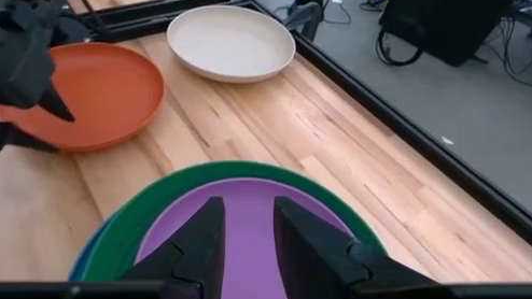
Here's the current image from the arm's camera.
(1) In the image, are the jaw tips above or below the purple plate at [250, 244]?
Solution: Above.
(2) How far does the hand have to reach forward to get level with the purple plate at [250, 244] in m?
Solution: About 0.169 m.
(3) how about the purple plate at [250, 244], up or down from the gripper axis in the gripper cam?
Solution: Down.
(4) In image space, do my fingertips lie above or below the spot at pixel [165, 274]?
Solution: Above.
